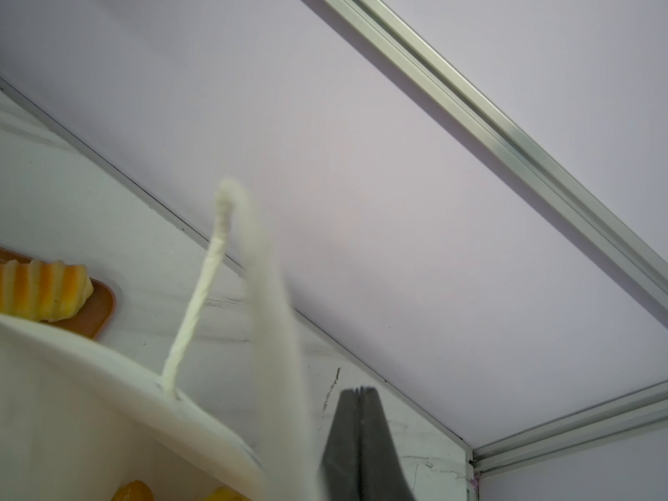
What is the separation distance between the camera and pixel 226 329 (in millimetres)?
416

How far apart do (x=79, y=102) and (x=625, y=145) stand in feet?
2.348

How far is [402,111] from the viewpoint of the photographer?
30.2cm

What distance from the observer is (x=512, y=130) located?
9.90 inches

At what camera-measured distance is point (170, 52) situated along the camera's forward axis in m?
0.370

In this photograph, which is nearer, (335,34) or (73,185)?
(335,34)

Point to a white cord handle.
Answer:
[198,303]

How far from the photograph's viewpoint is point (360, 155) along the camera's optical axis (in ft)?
1.127

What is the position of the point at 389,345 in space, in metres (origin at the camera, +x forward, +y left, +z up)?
(0.479, -0.097, -0.152)

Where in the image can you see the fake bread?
[133, 489]

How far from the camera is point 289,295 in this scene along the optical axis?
1.646 ft

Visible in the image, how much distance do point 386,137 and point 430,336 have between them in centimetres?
29.2

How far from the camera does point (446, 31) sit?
25.0cm

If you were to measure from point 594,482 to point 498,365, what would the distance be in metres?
0.179

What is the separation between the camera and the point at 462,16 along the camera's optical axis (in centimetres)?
24.1

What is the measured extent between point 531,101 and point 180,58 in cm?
41.5

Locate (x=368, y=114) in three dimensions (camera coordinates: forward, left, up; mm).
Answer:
(317, -41, 147)

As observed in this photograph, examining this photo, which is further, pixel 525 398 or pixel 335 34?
pixel 525 398

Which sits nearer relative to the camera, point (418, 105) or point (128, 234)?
point (418, 105)
